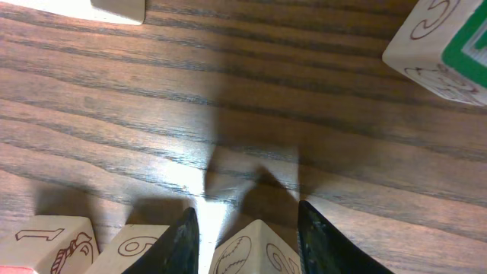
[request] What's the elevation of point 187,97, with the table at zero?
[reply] 0.0 inches
